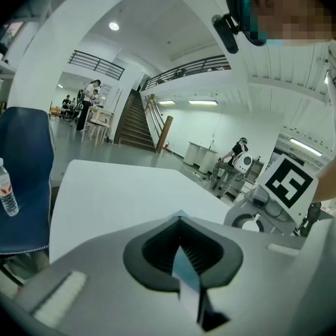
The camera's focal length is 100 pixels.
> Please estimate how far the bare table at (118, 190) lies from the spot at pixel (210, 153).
2734 mm.
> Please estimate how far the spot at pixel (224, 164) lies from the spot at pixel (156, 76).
5212 mm.
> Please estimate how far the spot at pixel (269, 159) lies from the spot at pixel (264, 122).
1056 mm.
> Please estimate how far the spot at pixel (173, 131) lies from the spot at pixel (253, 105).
2988 mm.
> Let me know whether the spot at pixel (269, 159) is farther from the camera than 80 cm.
Yep.
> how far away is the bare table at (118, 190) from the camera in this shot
287 mm.
